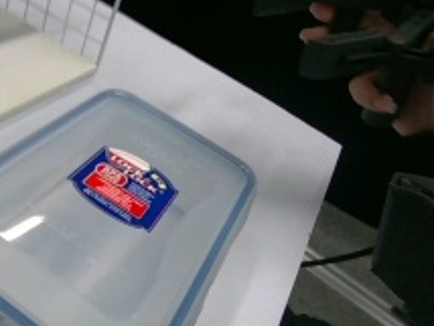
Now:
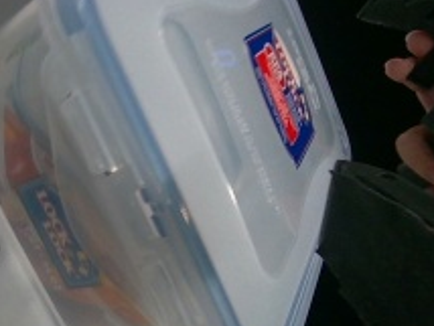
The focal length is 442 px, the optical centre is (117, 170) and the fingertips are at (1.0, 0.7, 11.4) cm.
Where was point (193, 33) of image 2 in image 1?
[14, 208]
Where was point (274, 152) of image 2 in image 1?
[115, 235]
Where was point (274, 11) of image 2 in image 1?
[116, 129]
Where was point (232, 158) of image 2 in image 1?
[67, 267]
